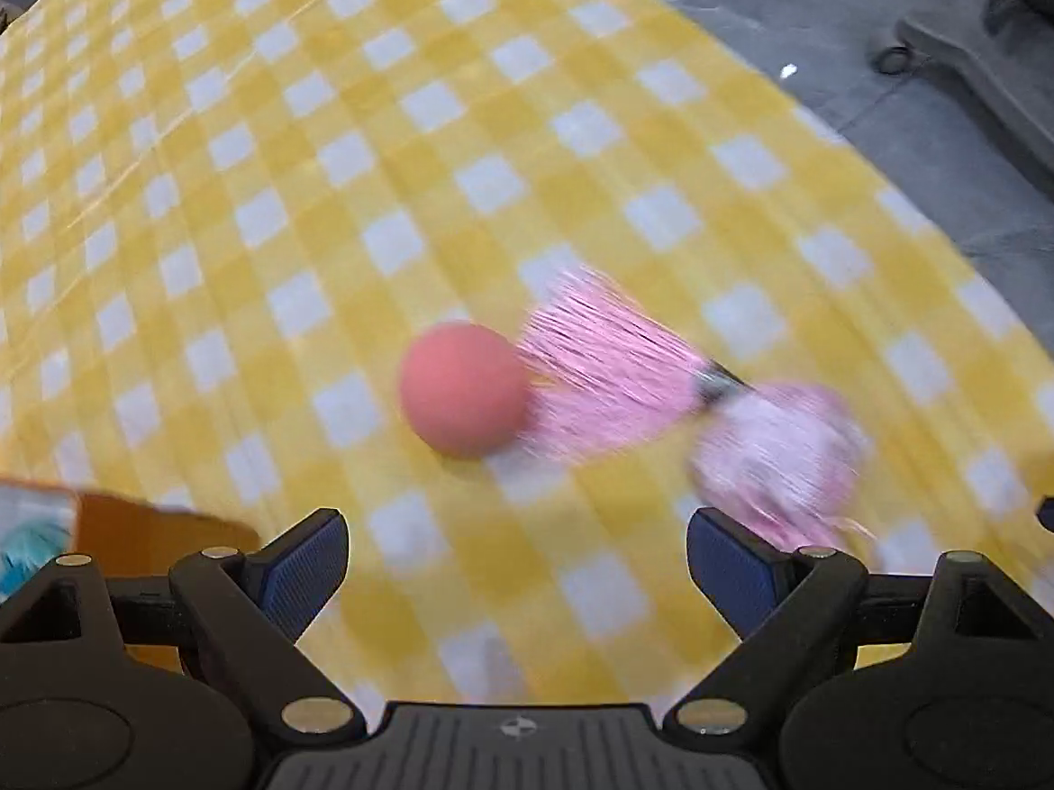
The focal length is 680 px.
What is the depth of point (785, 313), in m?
0.264
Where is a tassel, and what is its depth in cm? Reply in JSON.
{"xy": [606, 380], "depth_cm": 26.8}
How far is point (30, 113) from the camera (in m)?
0.443
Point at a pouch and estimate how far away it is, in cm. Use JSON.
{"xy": [780, 452], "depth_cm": 22.5}
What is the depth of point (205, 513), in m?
0.264
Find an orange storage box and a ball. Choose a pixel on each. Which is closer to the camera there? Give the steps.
Orange storage box: pixel (146, 533), depth ≈ 22.1 cm
Ball: pixel (463, 389), depth ≈ 24.4 cm
Compare the depths: 22.1 < 24.4
Closer to the camera: orange storage box
